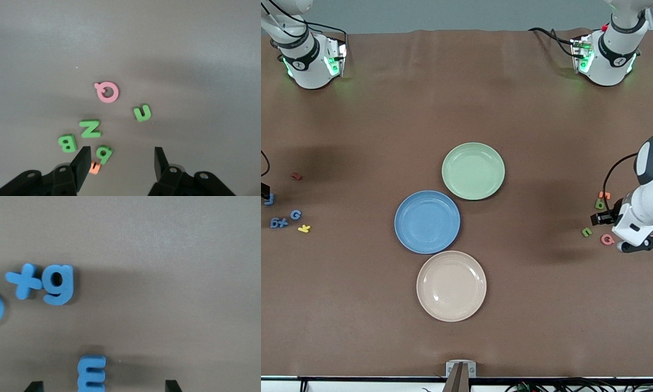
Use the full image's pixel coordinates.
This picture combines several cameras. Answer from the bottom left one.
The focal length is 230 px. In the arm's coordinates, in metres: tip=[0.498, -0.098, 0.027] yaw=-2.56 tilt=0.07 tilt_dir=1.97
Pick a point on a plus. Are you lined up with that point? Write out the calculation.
Plus: pixel (24, 280)
Going straight down, the gripper lands at: (107, 365)
Gap right in the picture: about -0.064 m
Gap up in the picture: about 0.076 m
Picture right, in the arm's axes = (cos(yaw), sin(yaw)) = (cos(-2.56), sin(-2.56)) = (-0.836, -0.549)
Picture up, in the arm's axes = (-sin(yaw), cos(yaw)) = (0.549, -0.836)
Move = gap right * picture right + gap up * picture up = -0.064 * (-0.836, -0.549) + 0.076 * (0.549, -0.836) = (0.095, -0.028) m
New position = tip + move = (0.498, -0.098) + (0.095, -0.028) = (0.593, -0.126) m
Distance to move = sqrt(0.095^2 + (-0.028)^2) = 0.099 m
Lined up (within 0.02 m)? 0.099 >= 0.02, so no
